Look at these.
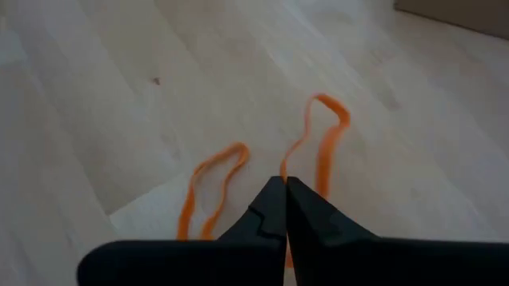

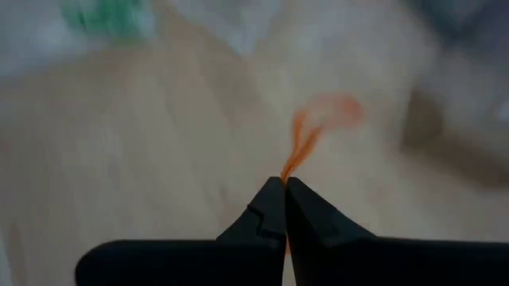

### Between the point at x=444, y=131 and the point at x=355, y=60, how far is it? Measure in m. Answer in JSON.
{"result_m": 0.117}

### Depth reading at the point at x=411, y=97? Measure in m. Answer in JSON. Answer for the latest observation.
{"result_m": 0.282}

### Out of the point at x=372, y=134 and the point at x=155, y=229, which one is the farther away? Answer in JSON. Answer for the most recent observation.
{"result": "point at x=372, y=134"}

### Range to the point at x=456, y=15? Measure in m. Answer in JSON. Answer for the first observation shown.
{"result_m": 0.188}

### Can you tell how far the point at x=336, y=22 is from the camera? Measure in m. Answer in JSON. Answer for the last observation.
{"result_m": 0.301}

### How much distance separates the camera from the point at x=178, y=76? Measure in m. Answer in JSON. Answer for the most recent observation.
{"result_m": 0.235}

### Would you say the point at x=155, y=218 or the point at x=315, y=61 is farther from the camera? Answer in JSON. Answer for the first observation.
{"result": "point at x=315, y=61"}

